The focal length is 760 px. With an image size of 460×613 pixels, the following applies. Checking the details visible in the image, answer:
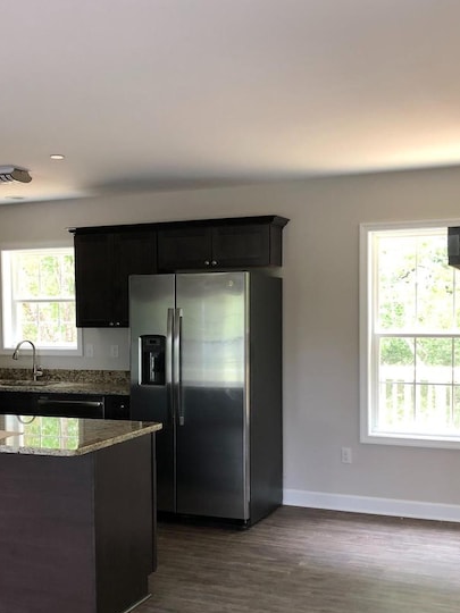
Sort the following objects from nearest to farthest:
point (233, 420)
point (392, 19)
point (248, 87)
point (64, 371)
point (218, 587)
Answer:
point (392, 19) → point (248, 87) → point (218, 587) → point (233, 420) → point (64, 371)

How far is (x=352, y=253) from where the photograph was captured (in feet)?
18.8

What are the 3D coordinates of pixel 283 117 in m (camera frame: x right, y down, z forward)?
(0.27, -0.95, 3.94)

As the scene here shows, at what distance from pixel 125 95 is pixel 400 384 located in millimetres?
3207

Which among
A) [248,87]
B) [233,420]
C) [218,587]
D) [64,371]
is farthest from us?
[64,371]

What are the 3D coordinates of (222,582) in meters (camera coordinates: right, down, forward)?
(-0.04, 1.54, 4.13)

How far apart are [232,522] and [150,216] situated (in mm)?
2599

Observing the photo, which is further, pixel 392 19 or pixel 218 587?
pixel 218 587

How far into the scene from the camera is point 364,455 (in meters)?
5.68

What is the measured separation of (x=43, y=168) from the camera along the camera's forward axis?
5166 mm

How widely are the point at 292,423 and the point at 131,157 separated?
2400mm

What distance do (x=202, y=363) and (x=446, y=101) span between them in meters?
2.43

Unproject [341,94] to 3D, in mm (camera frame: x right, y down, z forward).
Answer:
(499, -955, 3549)

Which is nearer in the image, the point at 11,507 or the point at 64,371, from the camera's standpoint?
the point at 11,507

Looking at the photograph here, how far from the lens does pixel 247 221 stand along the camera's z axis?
18.6ft

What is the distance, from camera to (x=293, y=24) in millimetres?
2698

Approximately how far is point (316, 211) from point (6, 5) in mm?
3644

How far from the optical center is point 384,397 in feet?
18.8

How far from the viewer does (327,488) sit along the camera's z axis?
18.9 feet

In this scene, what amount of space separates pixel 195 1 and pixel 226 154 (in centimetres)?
235

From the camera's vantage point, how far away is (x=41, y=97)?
3485 millimetres

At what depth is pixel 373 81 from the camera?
11.0 feet

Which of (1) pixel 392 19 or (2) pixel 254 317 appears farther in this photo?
(2) pixel 254 317
